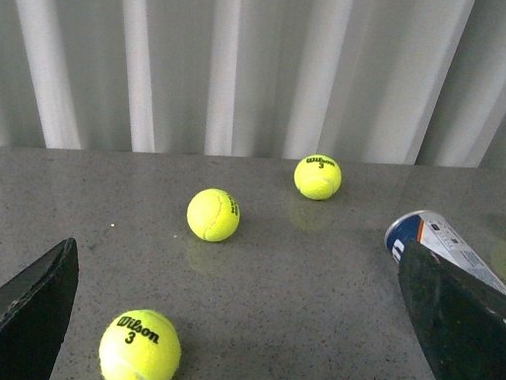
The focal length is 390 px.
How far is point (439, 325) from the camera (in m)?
0.09
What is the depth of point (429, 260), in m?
0.09
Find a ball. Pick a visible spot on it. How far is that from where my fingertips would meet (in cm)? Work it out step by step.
Where the fingertips would meet: pixel (233, 255), depth ≈ 10.2 cm
Ball: pixel (139, 351), depth ≈ 31.0 cm
Forward = object depth - fingertip depth = 31.0 - 10.2 = 20.8 cm
Right of the fingertips ≈ -5.7 cm
Down from the fingertips ≈ 12.1 cm
Total distance = √(forward² + right² + down²) = √(20.8² + (-5.7)² + 12.1²) = 24.7 cm
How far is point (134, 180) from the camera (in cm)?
62.7
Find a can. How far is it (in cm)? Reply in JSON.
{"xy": [436, 239], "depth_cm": 39.1}
